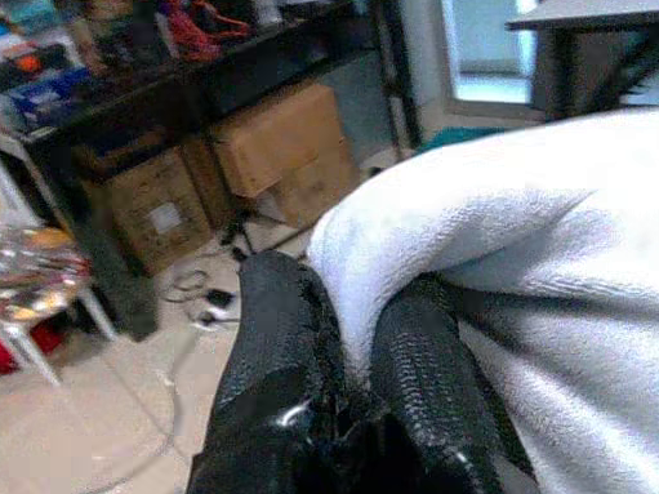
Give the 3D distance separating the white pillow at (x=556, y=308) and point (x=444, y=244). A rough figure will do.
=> 23mm.
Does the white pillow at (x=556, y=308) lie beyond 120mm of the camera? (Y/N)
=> N.
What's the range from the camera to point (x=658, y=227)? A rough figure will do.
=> 86mm.
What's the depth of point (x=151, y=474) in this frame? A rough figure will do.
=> 1095mm.
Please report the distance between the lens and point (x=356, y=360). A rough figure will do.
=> 73mm.
